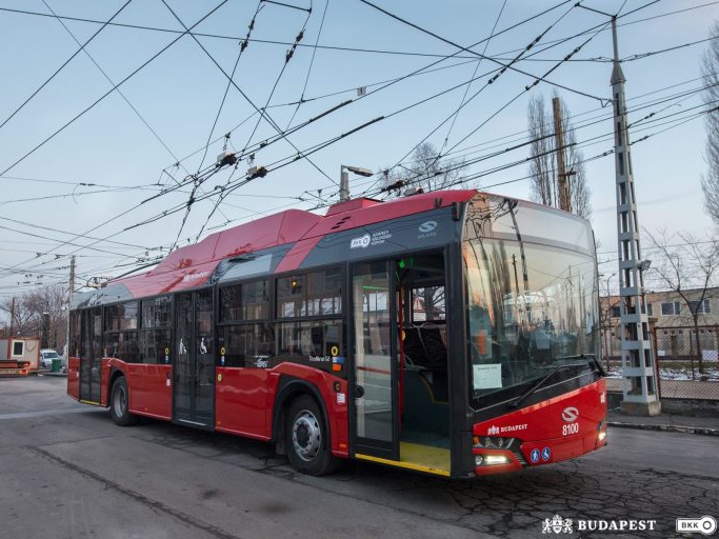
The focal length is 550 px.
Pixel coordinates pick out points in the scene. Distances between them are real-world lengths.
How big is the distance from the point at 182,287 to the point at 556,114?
48.9 ft

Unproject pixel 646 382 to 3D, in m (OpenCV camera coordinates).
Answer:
(6.31, 2.48, 12.03)

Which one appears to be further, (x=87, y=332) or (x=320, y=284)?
(x=87, y=332)

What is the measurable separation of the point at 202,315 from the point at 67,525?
180 inches

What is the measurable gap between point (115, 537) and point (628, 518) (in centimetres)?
462

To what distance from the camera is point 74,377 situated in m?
14.5

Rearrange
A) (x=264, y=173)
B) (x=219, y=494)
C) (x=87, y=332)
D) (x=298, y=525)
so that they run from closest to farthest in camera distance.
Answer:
(x=298, y=525), (x=219, y=494), (x=264, y=173), (x=87, y=332)

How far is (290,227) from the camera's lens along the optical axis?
8116 mm

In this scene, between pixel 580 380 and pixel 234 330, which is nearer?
pixel 580 380

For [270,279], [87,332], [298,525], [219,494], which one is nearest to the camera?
[298,525]

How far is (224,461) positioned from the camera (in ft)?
26.4

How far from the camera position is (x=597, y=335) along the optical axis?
247 inches

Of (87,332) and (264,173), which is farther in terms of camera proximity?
(87,332)

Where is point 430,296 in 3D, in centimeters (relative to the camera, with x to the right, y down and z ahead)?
(100, 38, 774)

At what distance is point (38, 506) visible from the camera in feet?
19.2

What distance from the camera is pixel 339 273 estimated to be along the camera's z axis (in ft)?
22.2

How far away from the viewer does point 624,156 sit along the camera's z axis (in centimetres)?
1246

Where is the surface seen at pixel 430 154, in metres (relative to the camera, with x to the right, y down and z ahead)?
(3.26, -5.33, 25.33)

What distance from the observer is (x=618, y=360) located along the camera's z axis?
24793 millimetres

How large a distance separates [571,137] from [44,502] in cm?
2427

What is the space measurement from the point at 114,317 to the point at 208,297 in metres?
4.51

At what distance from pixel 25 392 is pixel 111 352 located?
42.9 feet

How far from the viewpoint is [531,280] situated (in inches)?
223
